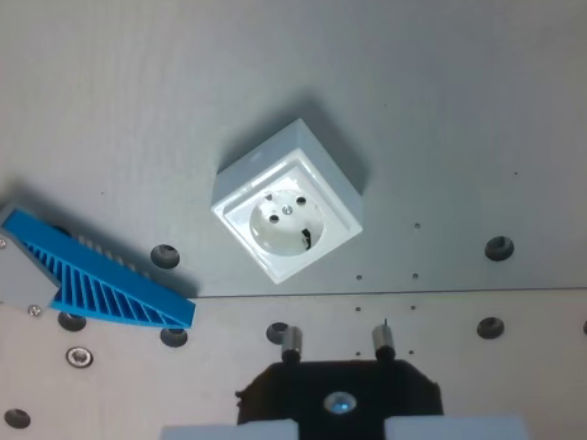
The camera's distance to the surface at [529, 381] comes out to 53 cm.
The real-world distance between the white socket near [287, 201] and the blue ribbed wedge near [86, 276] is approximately 13 cm.
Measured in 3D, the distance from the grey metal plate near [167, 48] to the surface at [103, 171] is 9 cm.
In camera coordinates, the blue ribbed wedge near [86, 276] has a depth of 46 cm.
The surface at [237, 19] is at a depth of 41 cm.
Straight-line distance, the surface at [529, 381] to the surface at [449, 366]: 6 cm.
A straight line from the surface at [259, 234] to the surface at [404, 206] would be 10 cm long.
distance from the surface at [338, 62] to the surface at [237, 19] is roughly 6 cm
